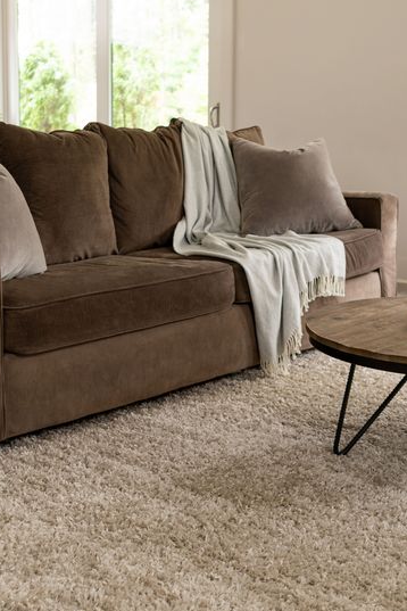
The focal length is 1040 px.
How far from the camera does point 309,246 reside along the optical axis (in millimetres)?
4090

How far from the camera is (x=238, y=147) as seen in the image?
453cm

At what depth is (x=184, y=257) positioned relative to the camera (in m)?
3.93

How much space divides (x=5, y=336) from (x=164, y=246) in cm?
135

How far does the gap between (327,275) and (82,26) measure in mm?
4360

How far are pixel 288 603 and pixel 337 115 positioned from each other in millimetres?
4563

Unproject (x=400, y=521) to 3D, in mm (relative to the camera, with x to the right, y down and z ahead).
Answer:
(475, 520, 2480)

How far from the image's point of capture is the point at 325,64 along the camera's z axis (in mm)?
6239

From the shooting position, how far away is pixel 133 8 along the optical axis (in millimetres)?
7375

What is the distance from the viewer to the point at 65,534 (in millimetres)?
2384

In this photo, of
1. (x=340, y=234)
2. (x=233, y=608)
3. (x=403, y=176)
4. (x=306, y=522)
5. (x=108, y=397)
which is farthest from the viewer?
(x=403, y=176)

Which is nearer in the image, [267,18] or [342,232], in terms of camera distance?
[342,232]

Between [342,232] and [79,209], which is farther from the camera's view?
[342,232]

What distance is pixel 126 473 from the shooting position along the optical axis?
2.79 metres

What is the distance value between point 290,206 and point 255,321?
75cm

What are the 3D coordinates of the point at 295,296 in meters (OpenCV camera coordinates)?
(0.35, -0.03, 3.96)

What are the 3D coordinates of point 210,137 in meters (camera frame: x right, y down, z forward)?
(0.03, -0.72, 4.50)

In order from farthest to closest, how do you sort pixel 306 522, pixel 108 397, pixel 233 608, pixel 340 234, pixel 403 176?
pixel 403 176 > pixel 340 234 > pixel 108 397 > pixel 306 522 > pixel 233 608

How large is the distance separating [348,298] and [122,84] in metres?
3.74

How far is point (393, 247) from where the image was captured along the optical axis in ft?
15.3

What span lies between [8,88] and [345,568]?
6.88 meters

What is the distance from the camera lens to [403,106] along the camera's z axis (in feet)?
19.4

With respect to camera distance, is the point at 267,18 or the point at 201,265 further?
the point at 267,18
